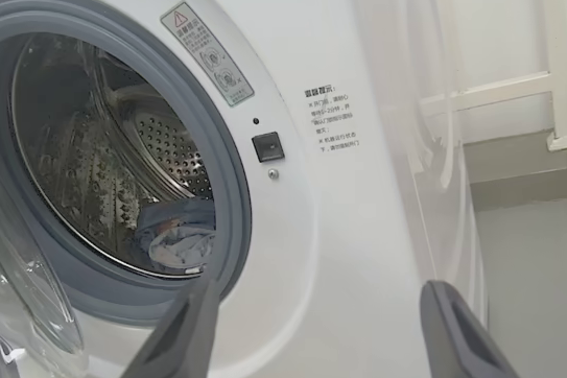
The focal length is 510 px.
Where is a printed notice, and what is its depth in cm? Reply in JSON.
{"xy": [182, 20], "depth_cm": 37.7}
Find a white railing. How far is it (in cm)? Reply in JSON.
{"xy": [562, 77], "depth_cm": 113.7}
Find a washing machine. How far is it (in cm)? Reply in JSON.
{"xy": [131, 6], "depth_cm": 38.4}
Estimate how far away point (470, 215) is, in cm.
78.8
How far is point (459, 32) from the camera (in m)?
1.185
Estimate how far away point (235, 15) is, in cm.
34.5
